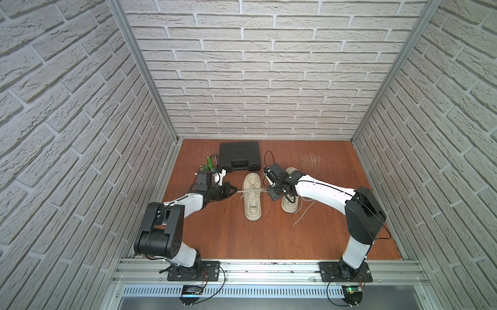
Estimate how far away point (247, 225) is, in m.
0.88
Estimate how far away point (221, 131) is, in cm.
122.9
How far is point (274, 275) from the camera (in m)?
0.76
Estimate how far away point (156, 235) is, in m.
0.46
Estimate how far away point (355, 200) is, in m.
0.51
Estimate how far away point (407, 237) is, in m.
0.84
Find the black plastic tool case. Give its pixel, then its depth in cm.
(244, 154), 107.8 cm
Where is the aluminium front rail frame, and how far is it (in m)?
(397, 285), 0.741 m
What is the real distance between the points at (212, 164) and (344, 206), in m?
0.78
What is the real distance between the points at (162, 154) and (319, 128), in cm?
98.7
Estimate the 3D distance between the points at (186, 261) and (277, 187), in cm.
40.3
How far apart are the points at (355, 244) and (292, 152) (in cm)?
67.0
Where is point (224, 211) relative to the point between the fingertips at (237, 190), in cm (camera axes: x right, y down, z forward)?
-6.1, 10.7, 0.1
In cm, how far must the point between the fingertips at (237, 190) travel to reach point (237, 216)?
12.8
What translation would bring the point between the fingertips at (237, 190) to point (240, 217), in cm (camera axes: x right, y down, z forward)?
1.8, 12.8, -2.1
